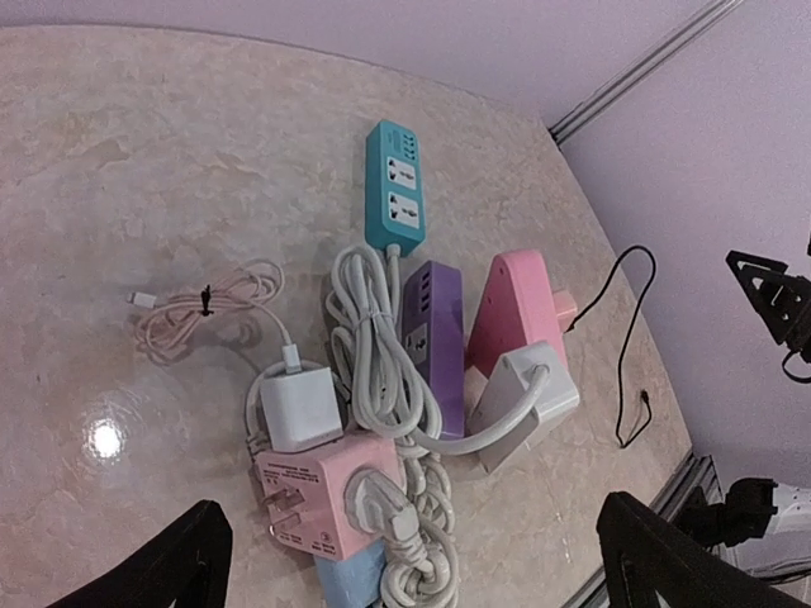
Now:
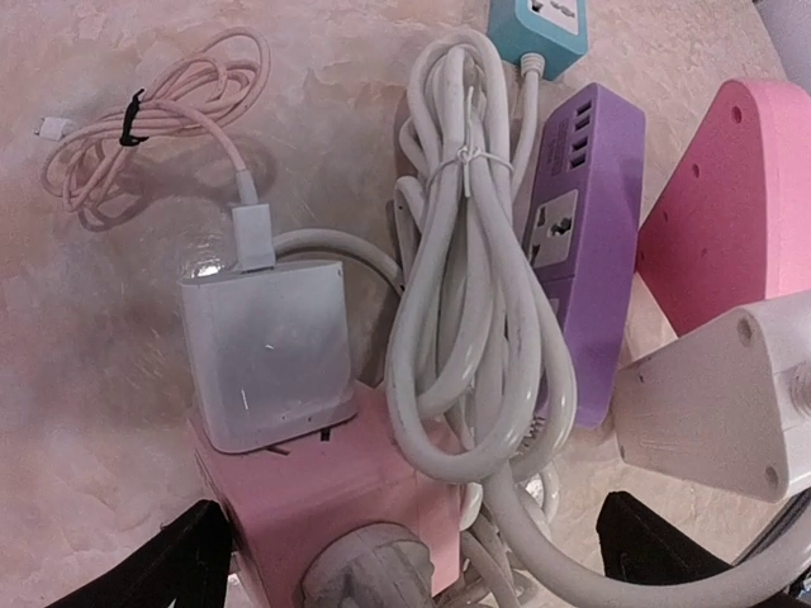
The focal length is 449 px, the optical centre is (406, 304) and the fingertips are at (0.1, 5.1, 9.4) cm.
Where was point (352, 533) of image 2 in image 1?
[361, 471]
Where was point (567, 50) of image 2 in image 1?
[413, 239]
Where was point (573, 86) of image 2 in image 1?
[418, 258]
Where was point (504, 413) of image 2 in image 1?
[411, 413]
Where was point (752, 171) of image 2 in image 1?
[511, 298]
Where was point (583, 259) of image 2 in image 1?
[434, 359]
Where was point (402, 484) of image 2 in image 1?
[374, 451]
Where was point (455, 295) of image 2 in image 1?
[379, 377]
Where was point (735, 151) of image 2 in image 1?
[504, 290]
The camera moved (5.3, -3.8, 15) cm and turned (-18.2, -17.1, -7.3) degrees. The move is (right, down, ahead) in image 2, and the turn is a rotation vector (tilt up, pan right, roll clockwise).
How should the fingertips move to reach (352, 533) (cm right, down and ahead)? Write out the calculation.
Match in image 1: (361, 471)
Lens distortion: large, but it has little effect on this depth
With the camera's turn undone = (361, 471) rotated by (18.2, 17.1, 7.3) degrees = (485, 323)
Shift in y = 323 − 533 = -210 px
Pixels from centre = 323 − 304 = 19 px
Depth = (focal length × move down − pixels from centre × move ahead) ÷ shift = (449 × (-3.8) − 19 × 15) ÷ (-210) = (-1706.2 − 285) ÷ (-210) = -1991.2 ÷ (-210) = 9.5 cm
Right of the camera ≈ -1.3 cm
Down from the camera ≈ 5.4 cm
Offset = (right, down, depth) − fingertips = (-1.3, 5.4, 9.5) − (0.1, 5.1, 9.4) = (-1.4, 0.3, 0.1) cm
Is that point where the fingertips would close? yes
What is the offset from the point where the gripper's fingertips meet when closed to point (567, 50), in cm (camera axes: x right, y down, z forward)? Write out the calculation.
Match in image 1: (413, 239)
Lens distortion: too large to triangulate
Depth ≈ 20.4 cm
Right of the camera ≈ 8.6 cm
Down from the camera ≈ -13.7 cm
Offset = (right, down, depth) − fingertips = (8.6, -13.7, 20.4) − (0.1, 5.1, 9.4) = (8.5, -18.8, 11.0) cm
Is that point where the fingertips would close? no
